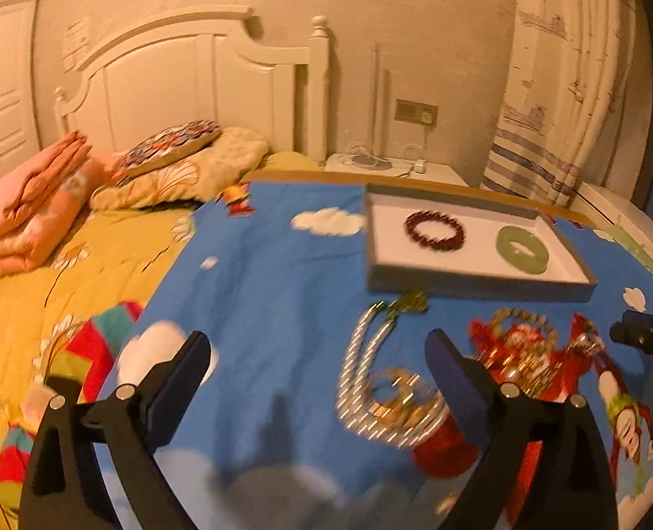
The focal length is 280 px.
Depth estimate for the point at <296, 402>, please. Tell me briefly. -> 159mm, roughly.
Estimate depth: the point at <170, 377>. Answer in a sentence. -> The depth is 73mm.
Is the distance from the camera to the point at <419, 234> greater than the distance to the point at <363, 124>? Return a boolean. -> false
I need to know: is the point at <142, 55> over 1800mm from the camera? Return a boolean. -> false
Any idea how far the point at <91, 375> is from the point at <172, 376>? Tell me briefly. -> Around 324mm.
